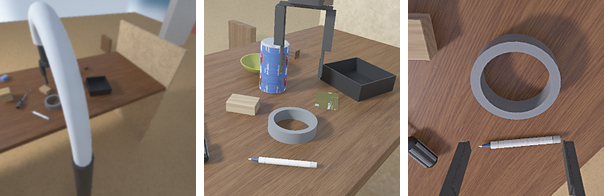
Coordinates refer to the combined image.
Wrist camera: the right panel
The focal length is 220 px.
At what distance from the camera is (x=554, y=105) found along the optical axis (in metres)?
0.28

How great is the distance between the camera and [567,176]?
0.424 ft

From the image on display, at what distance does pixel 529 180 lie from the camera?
14.42 inches

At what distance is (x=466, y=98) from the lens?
0.922ft

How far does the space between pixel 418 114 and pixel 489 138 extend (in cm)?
9.7

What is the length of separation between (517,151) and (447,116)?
111mm

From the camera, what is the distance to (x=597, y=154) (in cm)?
134.6

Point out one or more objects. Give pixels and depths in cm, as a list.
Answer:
- pen (522,142): 30.6 cm
- screwdriver (412,145): 31.0 cm

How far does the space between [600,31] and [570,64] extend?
1.87 inches

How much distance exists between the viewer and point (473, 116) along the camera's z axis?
0.30 m

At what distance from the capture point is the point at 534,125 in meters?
0.30

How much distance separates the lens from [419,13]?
0.735 feet

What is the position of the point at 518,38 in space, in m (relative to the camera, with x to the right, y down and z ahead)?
(0.012, -0.059, 0.217)

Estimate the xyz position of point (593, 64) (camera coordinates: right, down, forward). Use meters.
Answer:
(0.100, -0.038, 0.240)

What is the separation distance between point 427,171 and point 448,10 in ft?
0.84
